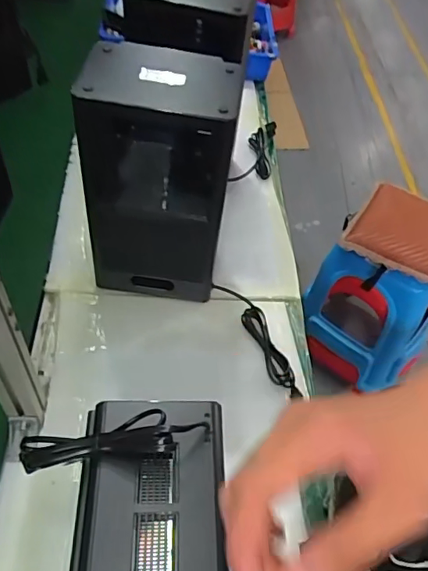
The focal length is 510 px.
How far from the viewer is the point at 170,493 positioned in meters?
0.48

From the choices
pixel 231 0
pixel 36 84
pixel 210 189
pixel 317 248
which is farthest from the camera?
pixel 317 248

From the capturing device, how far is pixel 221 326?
0.84 meters

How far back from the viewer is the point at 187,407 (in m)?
0.54

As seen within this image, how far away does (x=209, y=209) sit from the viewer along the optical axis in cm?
70.9

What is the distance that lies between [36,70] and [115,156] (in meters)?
0.68

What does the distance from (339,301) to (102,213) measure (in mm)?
1215

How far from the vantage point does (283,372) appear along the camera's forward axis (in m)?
0.77

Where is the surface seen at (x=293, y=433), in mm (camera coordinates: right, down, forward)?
(36, 68, 229)

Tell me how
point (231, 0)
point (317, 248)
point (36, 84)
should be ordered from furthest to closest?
point (317, 248)
point (36, 84)
point (231, 0)

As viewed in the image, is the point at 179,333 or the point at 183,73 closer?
the point at 183,73

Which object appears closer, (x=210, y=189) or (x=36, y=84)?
(x=210, y=189)

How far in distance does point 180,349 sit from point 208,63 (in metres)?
0.42

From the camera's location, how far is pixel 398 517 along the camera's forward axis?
0.21 metres

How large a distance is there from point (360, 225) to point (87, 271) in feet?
2.46

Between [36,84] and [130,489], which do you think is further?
[36,84]

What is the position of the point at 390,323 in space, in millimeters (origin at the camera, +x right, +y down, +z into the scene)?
(475, 103, 1356)

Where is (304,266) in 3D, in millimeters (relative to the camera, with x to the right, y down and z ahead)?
(395, -81, 2196)

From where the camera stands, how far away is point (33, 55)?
1.15m

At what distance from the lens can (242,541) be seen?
21.3 centimetres

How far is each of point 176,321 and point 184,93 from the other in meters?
0.37

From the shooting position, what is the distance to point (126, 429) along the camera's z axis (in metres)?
0.49

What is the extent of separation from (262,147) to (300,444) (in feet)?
3.26
